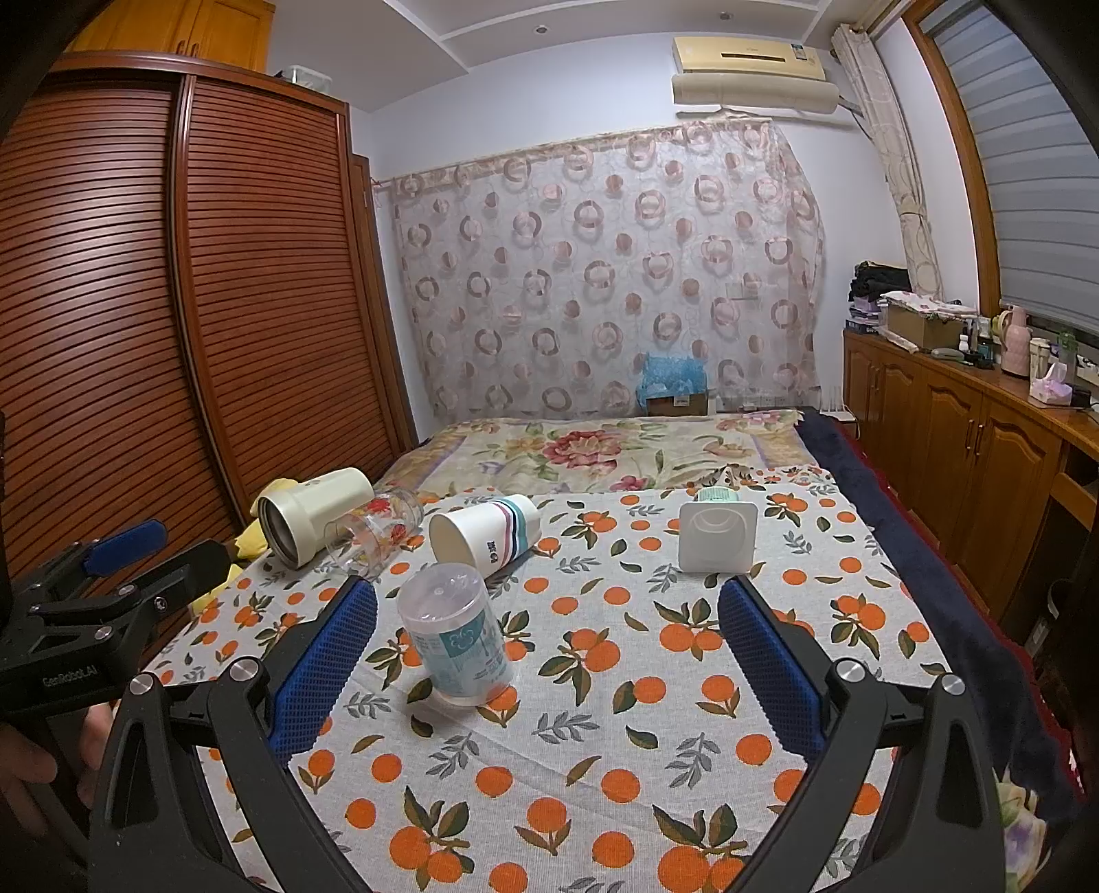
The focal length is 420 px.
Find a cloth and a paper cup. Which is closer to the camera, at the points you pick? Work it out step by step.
Cloth: at (536, 457), depth ≈ 136.0 cm
Paper cup: at (490, 534), depth ≈ 34.6 cm
Compare the depths: 34.6 < 136.0
Closer to the camera: paper cup
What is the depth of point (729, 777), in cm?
16.3
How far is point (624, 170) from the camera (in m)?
1.751
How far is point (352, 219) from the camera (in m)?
1.200
